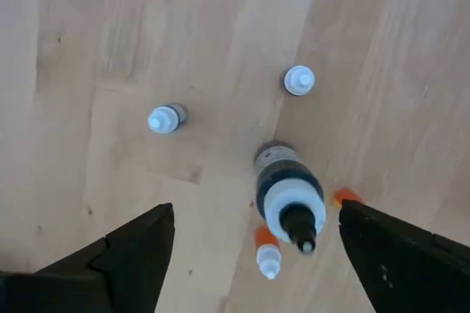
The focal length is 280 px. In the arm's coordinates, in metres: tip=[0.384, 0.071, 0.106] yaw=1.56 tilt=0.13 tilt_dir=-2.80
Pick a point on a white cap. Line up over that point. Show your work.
White cap: pixel (298, 77)
Spot straight below the gripper: (248, 151)
Gap right in the image ≈ 0.026 m
Gap up in the image ≈ 0.053 m
Image right, in the arm's axes = (cos(yaw), sin(yaw)) = (cos(1.56), sin(1.56)) = (0.011, 1.000)
Image up, in the arm's axes = (-sin(yaw), cos(yaw)) = (-1.000, 0.011)
Move = gap right × image right + gap up × image up = 0.026 × (0.011, 1.000) + 0.053 × (-1.000, 0.011) = (-0.053, 0.027) m
Target = tip + move = (0.384, 0.071) + (-0.053, 0.027) = (0.331, 0.098) m
Distance to move = √((-0.053)² + 0.027²) = 0.059 m
Lined up to begin with (within 0.02 m)? 0.059 ≥ 0.02, so no
